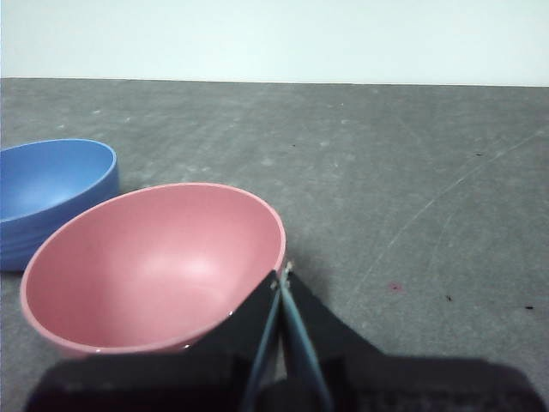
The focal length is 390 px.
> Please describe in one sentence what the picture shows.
A pink bowl and a partly visible blue bowl rest on a worn dark grey surface before a pale background, with the dark tips of a gripper in the foreground.
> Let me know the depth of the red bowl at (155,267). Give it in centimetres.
28.8 cm, roughly.
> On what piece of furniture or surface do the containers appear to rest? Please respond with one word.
Table
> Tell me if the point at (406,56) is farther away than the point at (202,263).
yes
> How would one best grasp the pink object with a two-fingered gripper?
Pinch its rim from above.
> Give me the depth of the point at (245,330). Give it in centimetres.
That's 8.9 cm.
